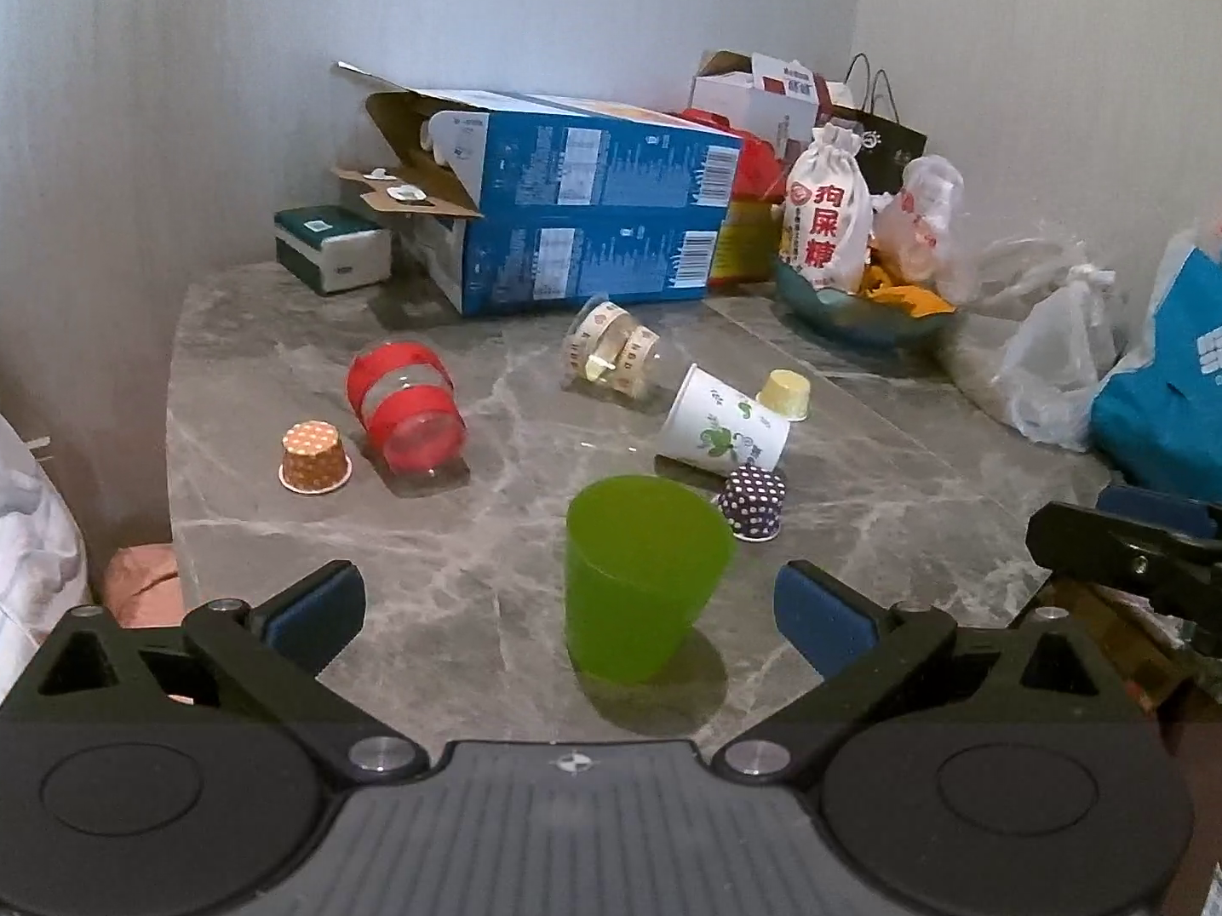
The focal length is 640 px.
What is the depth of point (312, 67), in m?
0.592
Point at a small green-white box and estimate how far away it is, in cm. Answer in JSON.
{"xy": [334, 249], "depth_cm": 58.7}
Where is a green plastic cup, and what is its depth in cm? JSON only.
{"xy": [651, 548], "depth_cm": 26.2}
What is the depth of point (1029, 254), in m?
0.611
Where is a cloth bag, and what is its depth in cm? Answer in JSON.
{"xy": [825, 230], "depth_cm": 60.7}
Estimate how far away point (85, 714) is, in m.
0.054
